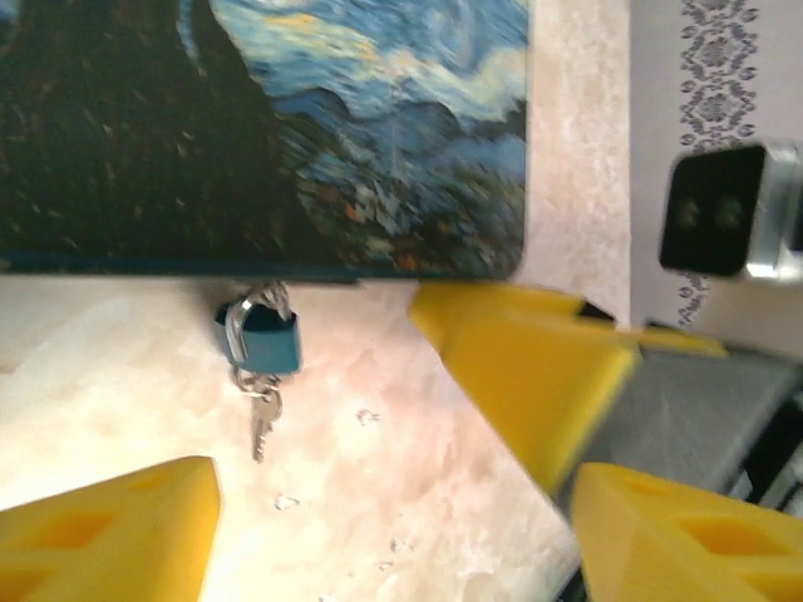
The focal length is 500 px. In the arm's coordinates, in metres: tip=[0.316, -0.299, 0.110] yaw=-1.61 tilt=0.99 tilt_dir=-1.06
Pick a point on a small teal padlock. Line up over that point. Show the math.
Small teal padlock: pixel (265, 334)
Where the gripper would land: (156, 413)
Gap right in the picture: about 0.024 m
Gap up in the picture: about 0.025 m
Picture right, in the arm's axes = (cos(yaw), sin(yaw)) = (cos(-1.61), sin(-1.61)) = (-0.039, -0.999)
Picture up, in the arm's axes = (-sin(yaw), cos(yaw)) = (0.999, -0.039)
Move = gap right * picture right + gap up * picture up = 0.024 * (-0.039, -0.999) + 0.025 * (0.999, -0.039) = (0.024, -0.025) m
New position = tip + move = (0.316, -0.299) + (0.024, -0.025) = (0.340, -0.324) m
Length of the move = sqrt(0.024^2 + (-0.025)^2) = 0.035 m
Lined up before moving (within 0.02 m)? 0.035 >= 0.02, so no
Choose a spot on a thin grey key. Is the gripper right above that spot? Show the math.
Thin grey key: pixel (260, 430)
Where the gripper would land: (156, 413)
Gap right in the picture: about 0.039 m
Gap up in the picture: about -0.012 m
Picture right, in the arm's axes = (cos(yaw), sin(yaw)) = (cos(-1.61), sin(-1.61)) = (-0.039, -0.999)
Picture up, in the arm's axes = (-sin(yaw), cos(yaw)) = (0.999, -0.039)
Move = gap right * picture right + gap up * picture up = 0.039 * (-0.039, -0.999) + (-0.012) * (0.999, -0.039) = (-0.014, -0.038) m
New position = tip + move = (0.316, -0.299) + (-0.014, -0.038) = (0.302, -0.337) m
Length of the move = sqrt((-0.014)^2 + (-0.038)^2) = 0.040 m
Lined up (within 0.02 m)? 0.040 >= 0.02, so no
